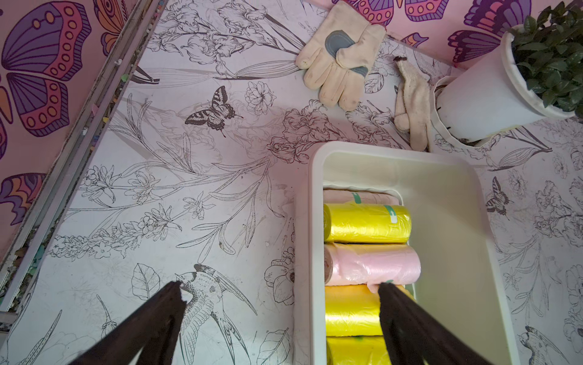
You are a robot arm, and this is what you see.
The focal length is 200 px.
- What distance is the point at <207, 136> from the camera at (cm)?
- 32.8 cm
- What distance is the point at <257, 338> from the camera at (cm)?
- 28.0 cm
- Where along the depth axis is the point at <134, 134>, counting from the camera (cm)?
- 30.5 cm
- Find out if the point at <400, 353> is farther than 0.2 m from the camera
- no
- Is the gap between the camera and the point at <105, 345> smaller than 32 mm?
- no
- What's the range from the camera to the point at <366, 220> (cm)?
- 26.3 cm
